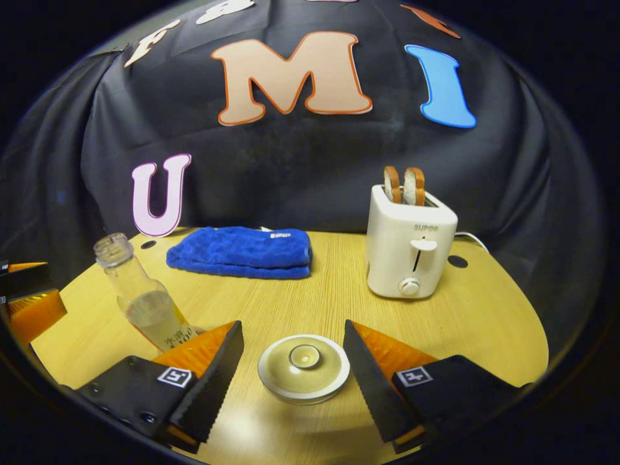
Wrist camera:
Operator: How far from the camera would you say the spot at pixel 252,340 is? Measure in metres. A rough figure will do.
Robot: 0.25 m
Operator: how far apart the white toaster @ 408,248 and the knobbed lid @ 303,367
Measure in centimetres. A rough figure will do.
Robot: 22 cm
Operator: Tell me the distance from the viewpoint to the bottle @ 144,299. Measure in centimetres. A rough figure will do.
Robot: 13 cm
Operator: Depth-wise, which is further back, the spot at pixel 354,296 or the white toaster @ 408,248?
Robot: the spot at pixel 354,296
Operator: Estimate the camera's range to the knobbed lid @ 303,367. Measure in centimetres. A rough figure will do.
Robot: 15 cm
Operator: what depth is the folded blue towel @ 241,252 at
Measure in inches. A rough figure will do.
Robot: 17 in
